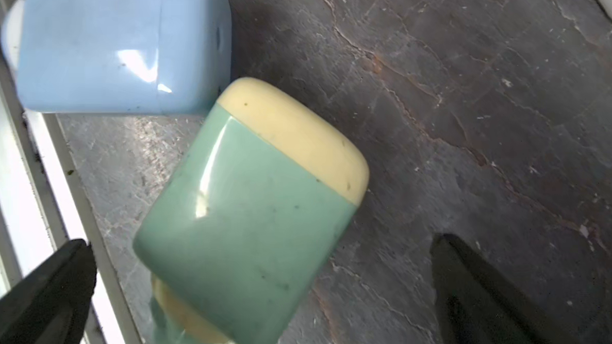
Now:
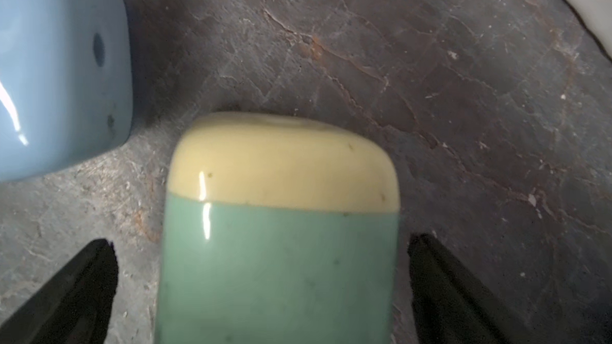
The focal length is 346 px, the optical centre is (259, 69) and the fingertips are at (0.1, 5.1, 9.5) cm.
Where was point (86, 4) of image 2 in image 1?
[216, 9]
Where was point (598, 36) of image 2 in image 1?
out of view
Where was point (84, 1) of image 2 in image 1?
[215, 6]
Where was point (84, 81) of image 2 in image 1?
[210, 57]
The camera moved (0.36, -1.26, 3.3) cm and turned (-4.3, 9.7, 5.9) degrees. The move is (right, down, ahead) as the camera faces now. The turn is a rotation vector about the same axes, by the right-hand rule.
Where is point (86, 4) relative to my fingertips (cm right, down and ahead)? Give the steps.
In image 1: (216, 9)
Lens distortion: small
Corrected for the turn = (216, 9) rotated by (4.3, -9.7, -5.9) degrees = (146, -13)
Parallax in x = 146 - 86 = 60 px
Pixels from centre = 146 - 259 = -113 px
Depth = (focal length * move right - pixels from centre * move ahead) / parallax = (346 * 0.36 - (-113) * 3.3) / 60 = (124.56 - (-372.9)) / 60 = 497.46 / 60 = 8.3 cm
Right of the camera ≈ -4.1 cm
Down from the camera ≈ -1.4 cm
From the fingertips = (right, down, depth) - fingertips = (-4.1, -1.4, 8.3) - (0.1, 5.1, 9.5) = (-4.2, -6.5, -1.2) cm
Is that point where the fingertips would close? no
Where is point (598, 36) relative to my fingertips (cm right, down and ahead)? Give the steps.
In image 1: out of view, so can't triangulate
Depth ≈ 16.1 cm
Right of the camera ≈ 15.9 cm
Down from the camera ≈ -1.4 cm
From the fingertips = (right, down, depth) - fingertips = (15.9, -1.4, 16.1) - (0.1, 5.1, 9.5) = (15.8, -6.5, 6.6) cm
Is that point where the fingertips would close? no
